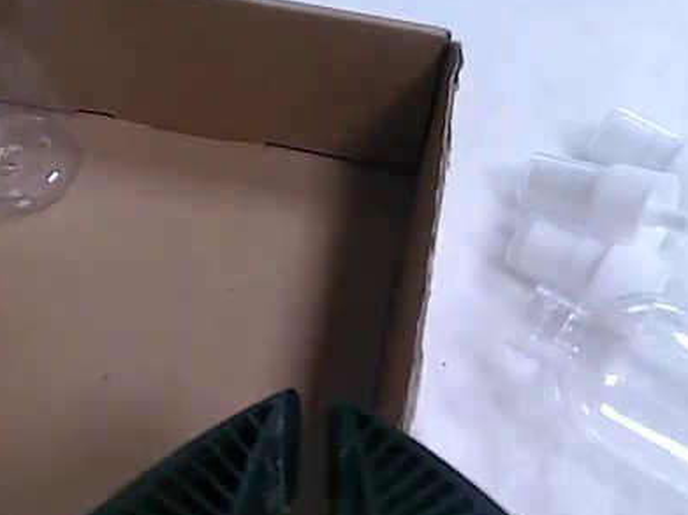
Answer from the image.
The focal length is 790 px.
camera-to-point at (658, 62) distance (meters) ... 0.296
the spray tops @ (614, 197) camera range (meters) ... 0.221
range the spray tops @ (614, 197) to the point at (210, 204) (meters) ... 0.117
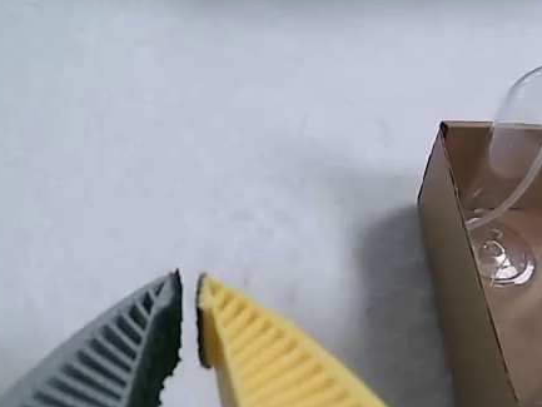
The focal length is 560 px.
camera-to-box @ (462, 282) distance (meters) ... 0.220
the point at (347, 212) camera range (meters) ... 0.285
range the box @ (462, 282) to the point at (374, 65) (meters) ... 0.190
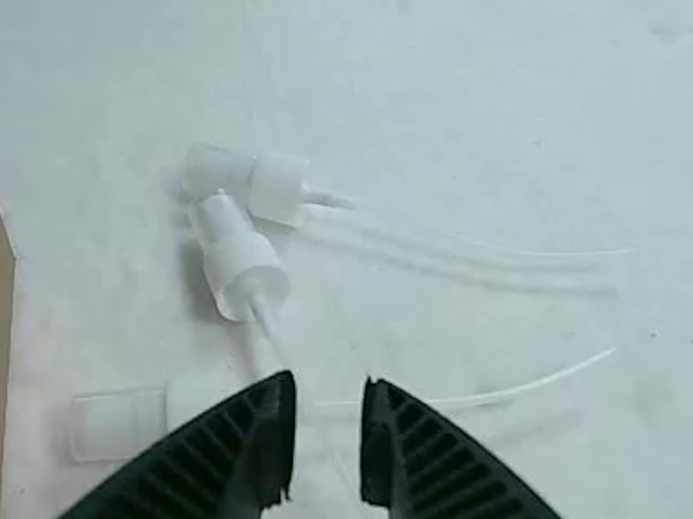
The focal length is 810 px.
camera-to-point at (71, 210) distance (meters) ... 0.271
the point at (476, 167) camera range (meters) ... 0.299
range the point at (288, 402) to the point at (71, 210) (meters) ... 0.163
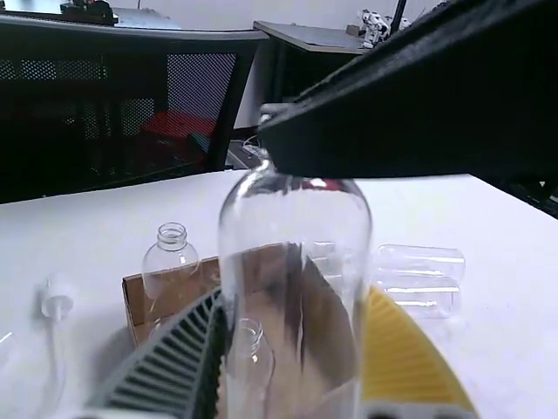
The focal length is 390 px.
camera-to-point at (502, 331) distance (meters) ... 0.391
the point at (76, 264) camera range (meters) ... 0.405
range the point at (35, 239) to the point at (502, 331) (meters) ... 0.495
